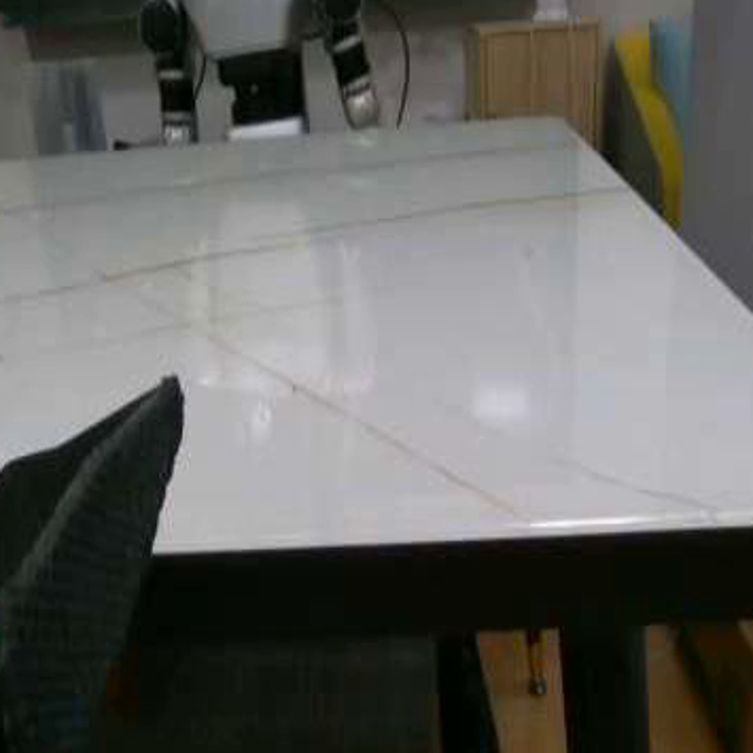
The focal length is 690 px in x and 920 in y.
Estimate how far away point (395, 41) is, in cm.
234.6
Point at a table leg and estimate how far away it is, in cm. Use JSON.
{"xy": [603, 658], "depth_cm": 34.3}
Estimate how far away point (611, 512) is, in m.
0.25
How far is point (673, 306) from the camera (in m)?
0.39
